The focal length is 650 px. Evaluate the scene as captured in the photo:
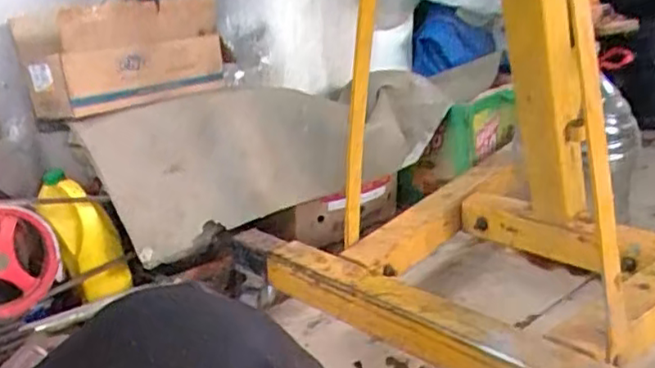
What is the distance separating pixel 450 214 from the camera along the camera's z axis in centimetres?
135.1

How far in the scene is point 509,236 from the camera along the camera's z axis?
1332 mm

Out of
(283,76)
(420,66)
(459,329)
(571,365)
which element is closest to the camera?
(571,365)

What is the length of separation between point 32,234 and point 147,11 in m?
0.445

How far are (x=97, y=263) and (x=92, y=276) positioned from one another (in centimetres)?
2.3

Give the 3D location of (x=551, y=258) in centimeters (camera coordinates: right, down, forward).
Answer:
(44.3, 14.7, 128.9)

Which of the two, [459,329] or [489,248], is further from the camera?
[489,248]

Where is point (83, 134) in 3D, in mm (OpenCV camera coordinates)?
(-432, -88, 1157)

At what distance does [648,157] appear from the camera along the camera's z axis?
2.159m

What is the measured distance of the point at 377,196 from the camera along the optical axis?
5.248 ft

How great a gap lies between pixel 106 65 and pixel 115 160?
0.577 ft

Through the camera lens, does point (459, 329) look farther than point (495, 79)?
No

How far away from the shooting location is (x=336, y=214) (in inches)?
58.27

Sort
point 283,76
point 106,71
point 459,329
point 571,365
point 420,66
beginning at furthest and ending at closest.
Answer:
point 420,66
point 283,76
point 106,71
point 459,329
point 571,365

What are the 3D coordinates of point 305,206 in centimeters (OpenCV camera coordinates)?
(-5.0, 5.2, 149.4)

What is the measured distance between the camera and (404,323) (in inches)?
38.80

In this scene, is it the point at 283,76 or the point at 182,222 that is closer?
the point at 182,222

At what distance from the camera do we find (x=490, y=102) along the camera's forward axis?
169.0 cm

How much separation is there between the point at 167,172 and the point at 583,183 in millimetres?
729

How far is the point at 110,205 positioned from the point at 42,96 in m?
0.246

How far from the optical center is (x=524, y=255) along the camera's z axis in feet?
4.394

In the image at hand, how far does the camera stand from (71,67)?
1144mm

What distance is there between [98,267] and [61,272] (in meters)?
0.078
